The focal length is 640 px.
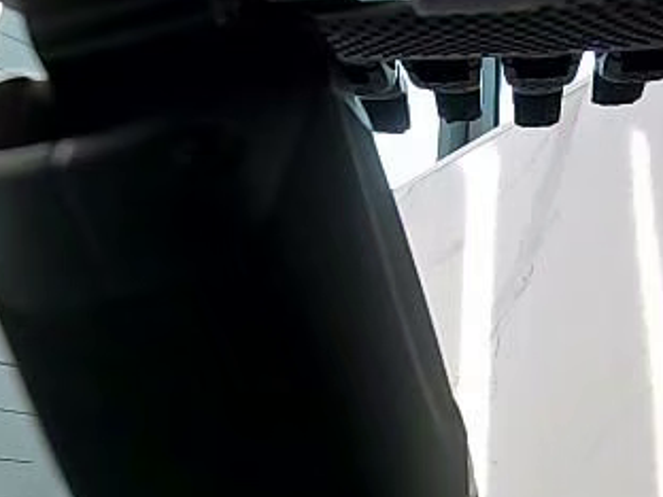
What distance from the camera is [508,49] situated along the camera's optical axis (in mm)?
79

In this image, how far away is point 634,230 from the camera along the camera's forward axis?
845 mm

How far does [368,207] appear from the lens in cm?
6.4

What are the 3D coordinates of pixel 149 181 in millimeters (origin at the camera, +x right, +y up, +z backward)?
(-13, 5, -54)

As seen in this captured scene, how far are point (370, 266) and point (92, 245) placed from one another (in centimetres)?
2.3

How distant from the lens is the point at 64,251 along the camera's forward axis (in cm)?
5.4

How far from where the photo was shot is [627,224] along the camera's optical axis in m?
0.857

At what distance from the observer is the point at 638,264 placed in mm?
820

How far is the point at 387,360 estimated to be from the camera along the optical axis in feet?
0.211

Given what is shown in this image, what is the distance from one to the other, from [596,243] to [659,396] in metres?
0.251

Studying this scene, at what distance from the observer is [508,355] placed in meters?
0.978

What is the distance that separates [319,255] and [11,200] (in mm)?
23

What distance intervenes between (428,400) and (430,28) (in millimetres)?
43

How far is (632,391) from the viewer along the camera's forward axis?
0.770 meters

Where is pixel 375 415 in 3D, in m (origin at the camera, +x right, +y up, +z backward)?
(0.004, -0.016, -0.063)

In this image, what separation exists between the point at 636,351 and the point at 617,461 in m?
0.141

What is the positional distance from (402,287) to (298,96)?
0.079 feet

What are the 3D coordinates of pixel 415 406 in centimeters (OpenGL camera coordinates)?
(0.9, -1.7, -6.8)
